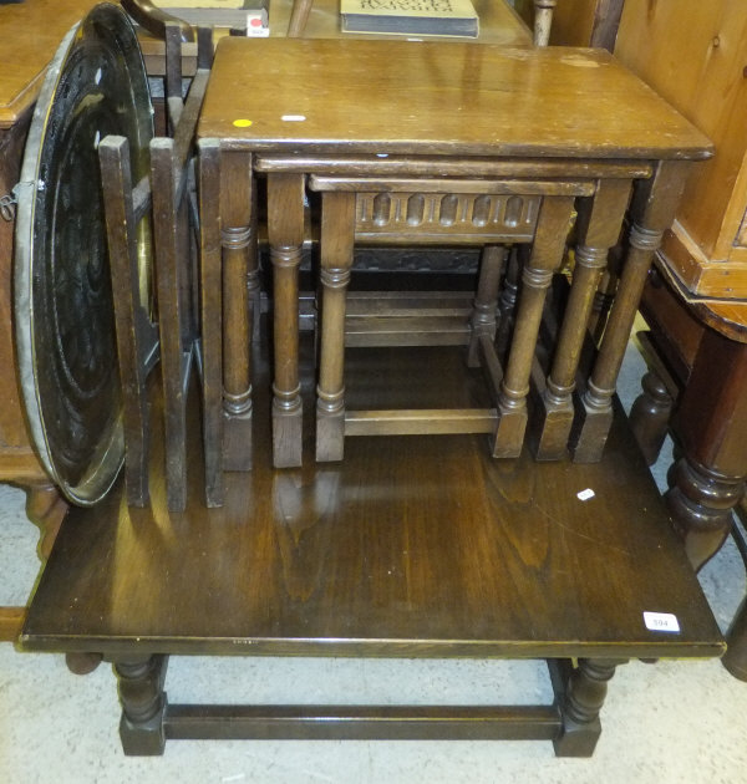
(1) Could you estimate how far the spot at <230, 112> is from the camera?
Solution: 160.9 centimetres.
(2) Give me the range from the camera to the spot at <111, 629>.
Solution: 165.7 centimetres.
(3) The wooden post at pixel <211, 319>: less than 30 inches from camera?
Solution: No.
